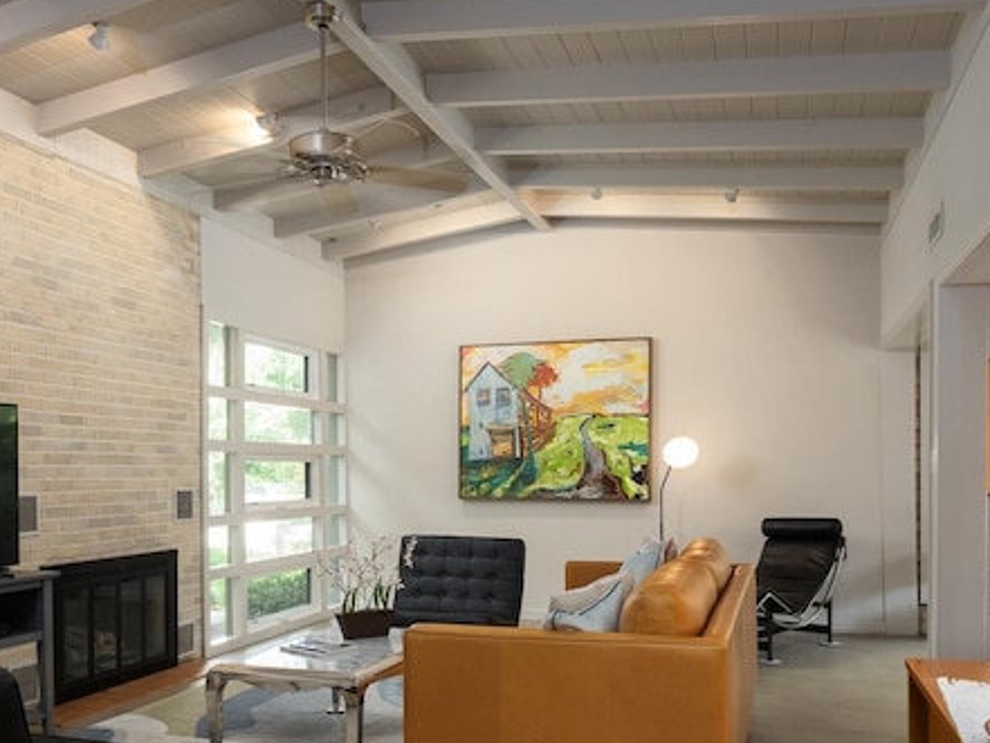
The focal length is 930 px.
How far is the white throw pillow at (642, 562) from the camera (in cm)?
383.2
